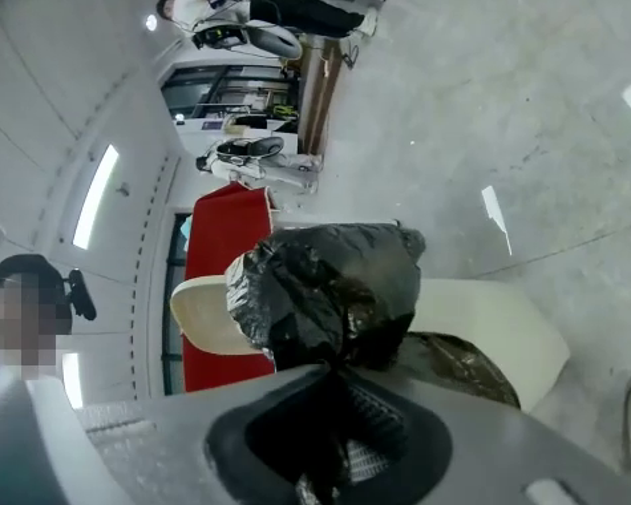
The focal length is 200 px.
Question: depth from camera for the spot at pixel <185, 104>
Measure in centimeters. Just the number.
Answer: 451.1

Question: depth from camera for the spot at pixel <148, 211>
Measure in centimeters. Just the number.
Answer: 302.9

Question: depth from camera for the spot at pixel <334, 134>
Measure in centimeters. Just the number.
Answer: 201.4

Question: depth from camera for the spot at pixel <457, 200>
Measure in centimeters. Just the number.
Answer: 49.0

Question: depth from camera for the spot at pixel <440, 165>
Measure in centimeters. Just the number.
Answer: 55.4

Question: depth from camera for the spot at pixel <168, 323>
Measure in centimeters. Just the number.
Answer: 299.9

